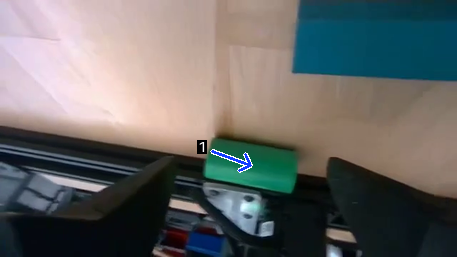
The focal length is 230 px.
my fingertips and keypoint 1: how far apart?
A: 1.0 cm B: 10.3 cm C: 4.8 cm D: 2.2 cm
C
